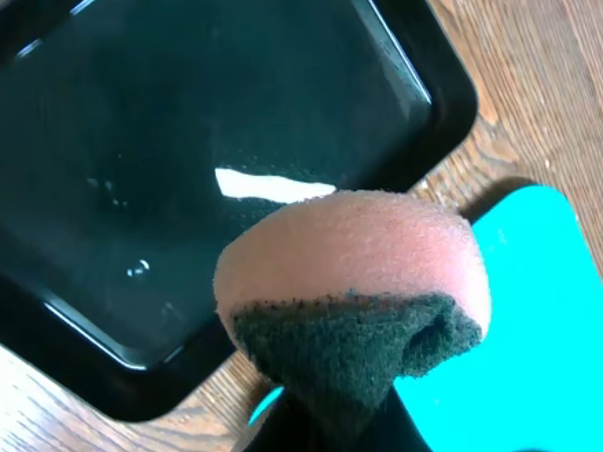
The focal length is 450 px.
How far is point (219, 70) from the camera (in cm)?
24.5
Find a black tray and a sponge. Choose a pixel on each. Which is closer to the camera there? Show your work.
Black tray: at (149, 81), depth ≈ 23.3 cm
Sponge: at (353, 291), depth ≈ 6.7 cm
Comparison: 6.7 < 23.3
Closer: sponge
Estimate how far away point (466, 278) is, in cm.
7.8
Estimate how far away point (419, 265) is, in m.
0.073
